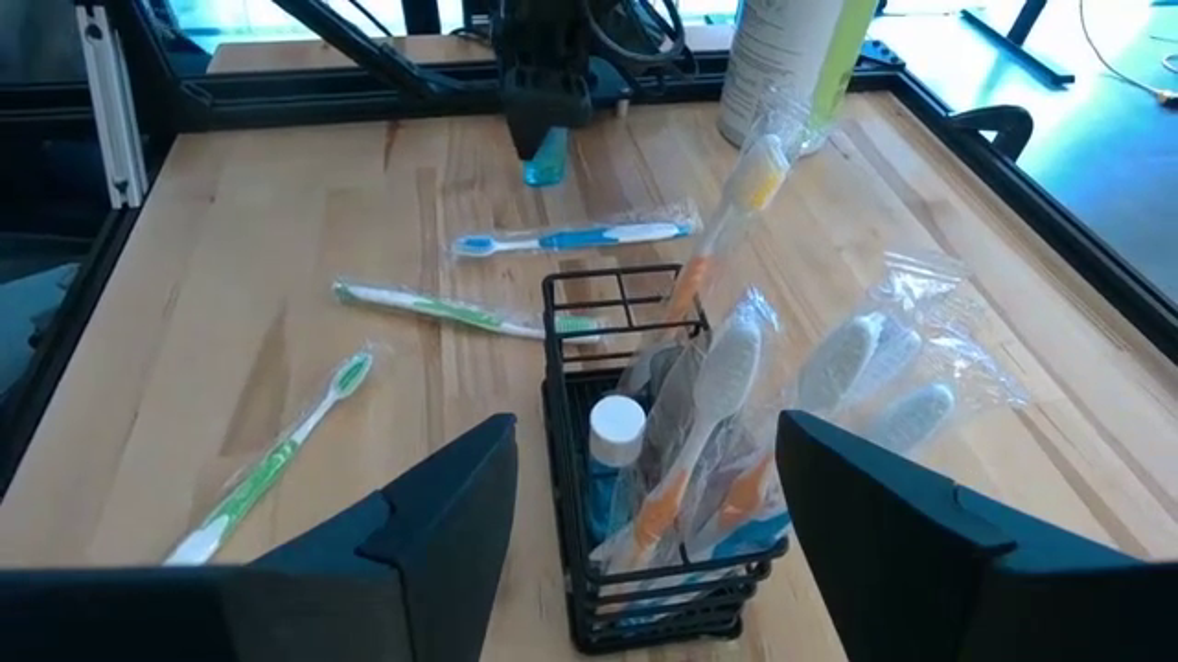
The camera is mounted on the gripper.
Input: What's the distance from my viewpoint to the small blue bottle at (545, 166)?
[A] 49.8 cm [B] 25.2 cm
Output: A
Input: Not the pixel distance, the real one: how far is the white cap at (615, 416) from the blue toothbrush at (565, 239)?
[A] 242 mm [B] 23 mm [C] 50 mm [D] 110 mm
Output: A
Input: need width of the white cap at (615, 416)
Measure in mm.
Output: 21 mm.
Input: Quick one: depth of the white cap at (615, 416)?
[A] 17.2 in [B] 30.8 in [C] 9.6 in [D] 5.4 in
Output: C
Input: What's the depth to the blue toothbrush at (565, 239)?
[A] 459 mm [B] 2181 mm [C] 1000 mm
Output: A
